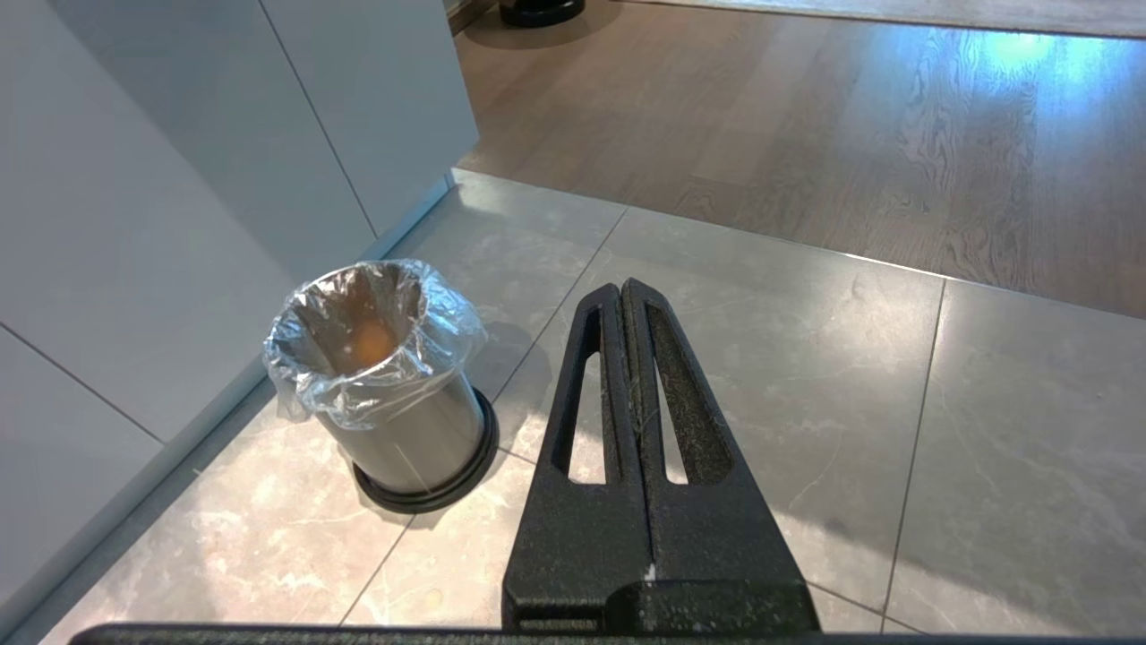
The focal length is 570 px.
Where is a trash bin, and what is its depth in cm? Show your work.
Position in the image: (376, 337)
Edge pixels: (300, 287), (488, 465)
Span in the image = sqrt((488 - 300)**2 + (465 - 287)**2) = 259 px
Actual span ~ 35.7 cm
Distance from the camera = focal length * actual span / span in the image = 570 * 35.7 / 259 = 78.6 cm
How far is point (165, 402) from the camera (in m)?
0.81
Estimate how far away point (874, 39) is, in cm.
149.2
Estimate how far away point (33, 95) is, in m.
0.59
